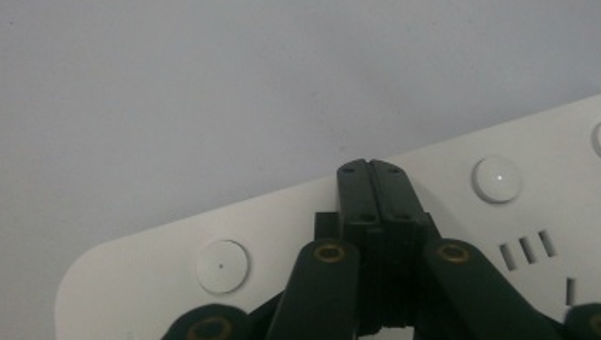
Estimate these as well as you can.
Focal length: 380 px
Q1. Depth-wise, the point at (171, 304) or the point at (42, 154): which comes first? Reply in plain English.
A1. That's the point at (171, 304).

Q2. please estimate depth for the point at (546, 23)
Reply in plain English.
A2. It's roughly 0.16 m from the lens.

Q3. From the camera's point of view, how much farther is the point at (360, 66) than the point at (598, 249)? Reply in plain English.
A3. 0.05 m, approximately.

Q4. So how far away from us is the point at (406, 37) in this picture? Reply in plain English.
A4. It's 0.16 m away.

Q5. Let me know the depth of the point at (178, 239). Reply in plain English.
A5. The depth is 0.11 m.

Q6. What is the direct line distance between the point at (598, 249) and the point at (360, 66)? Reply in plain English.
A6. Straight line: 0.11 m.

